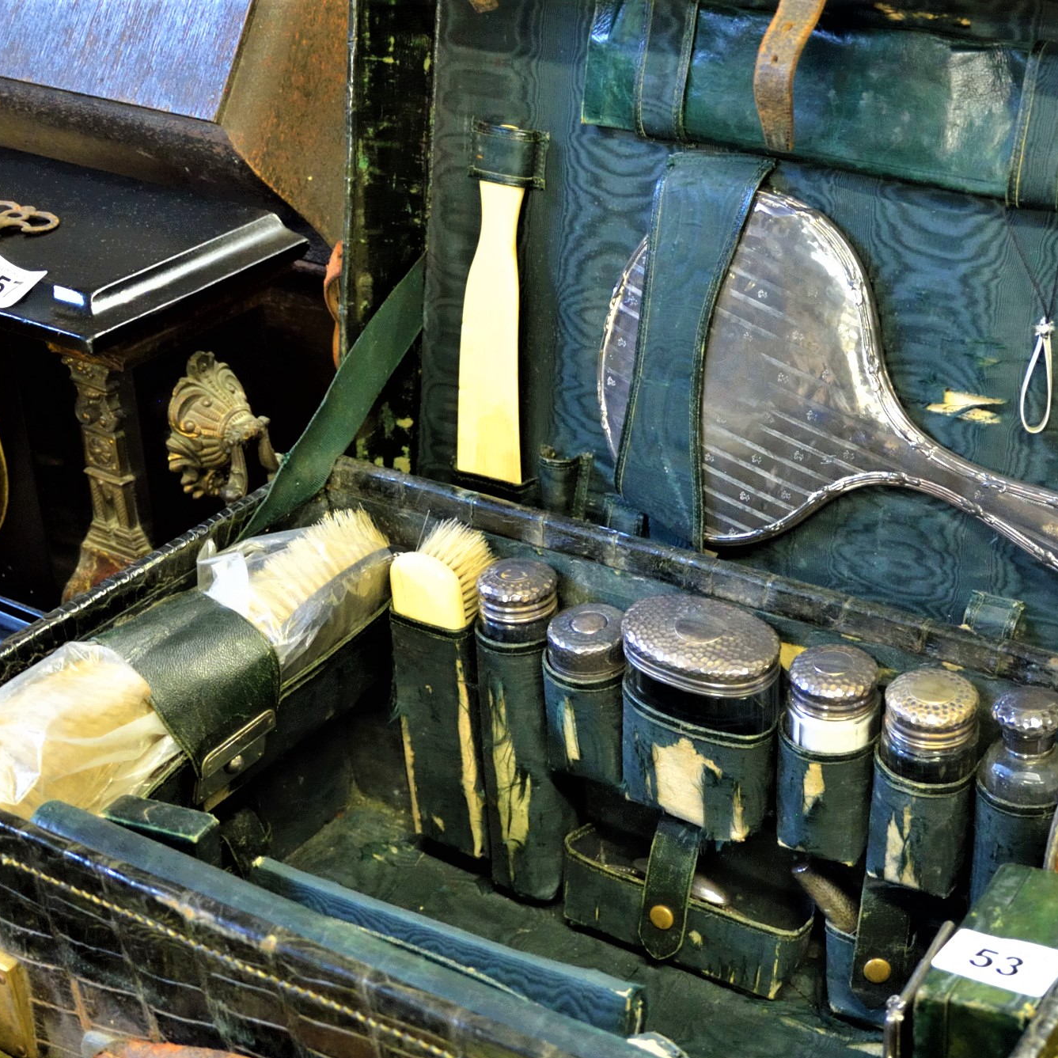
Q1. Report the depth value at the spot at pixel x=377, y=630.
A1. 101 cm.

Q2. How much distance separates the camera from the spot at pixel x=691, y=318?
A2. 95 cm.

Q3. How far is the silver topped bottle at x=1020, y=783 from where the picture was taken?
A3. 88 cm.

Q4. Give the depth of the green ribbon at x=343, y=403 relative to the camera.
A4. 101 cm.

